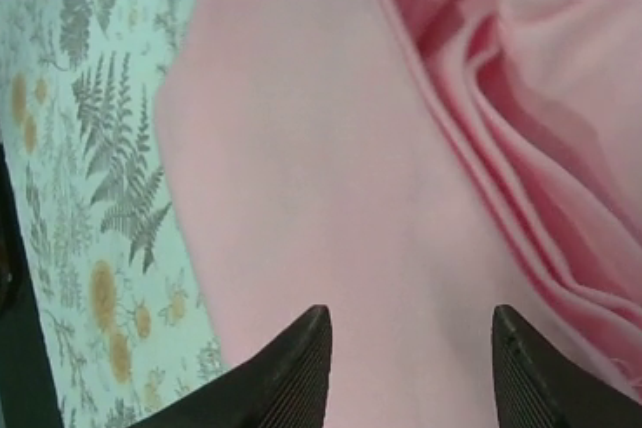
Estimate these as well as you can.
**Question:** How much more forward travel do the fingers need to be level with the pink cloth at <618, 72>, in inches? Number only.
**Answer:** 1.7

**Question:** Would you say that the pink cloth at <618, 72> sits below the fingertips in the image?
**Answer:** no

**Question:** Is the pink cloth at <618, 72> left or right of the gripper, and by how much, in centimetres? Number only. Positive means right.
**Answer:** 4.6

